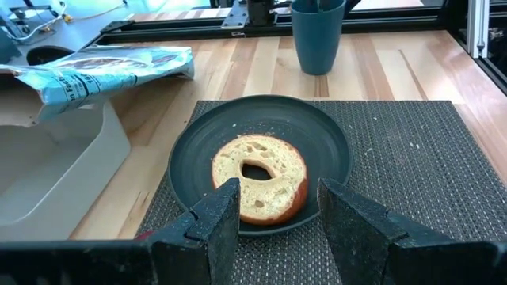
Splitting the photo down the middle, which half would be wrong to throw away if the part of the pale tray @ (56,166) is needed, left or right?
left
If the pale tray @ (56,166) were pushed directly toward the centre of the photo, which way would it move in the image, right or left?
right
